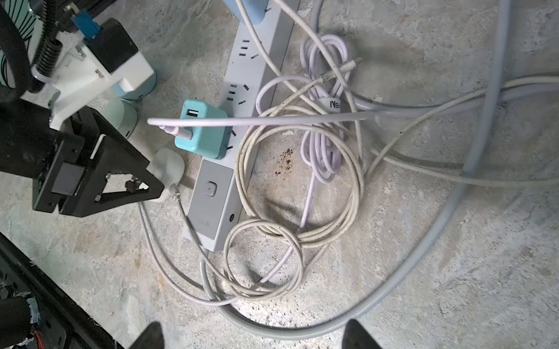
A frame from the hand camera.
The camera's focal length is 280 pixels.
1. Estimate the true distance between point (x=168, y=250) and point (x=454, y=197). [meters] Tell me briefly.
Approximately 0.278 m.
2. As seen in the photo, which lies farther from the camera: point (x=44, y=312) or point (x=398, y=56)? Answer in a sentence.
Point (x=44, y=312) is farther.
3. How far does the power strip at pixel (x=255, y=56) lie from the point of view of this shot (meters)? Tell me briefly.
Estimated at 0.264 m.
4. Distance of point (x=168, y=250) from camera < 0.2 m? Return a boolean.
False
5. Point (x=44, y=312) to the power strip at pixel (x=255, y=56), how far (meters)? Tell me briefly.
Close to 0.441 m.
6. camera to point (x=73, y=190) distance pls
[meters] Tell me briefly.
0.208 m, roughly.
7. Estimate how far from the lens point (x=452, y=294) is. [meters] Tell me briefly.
About 0.219 m from the camera.
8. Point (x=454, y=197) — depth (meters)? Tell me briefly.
Roughly 0.220 m.
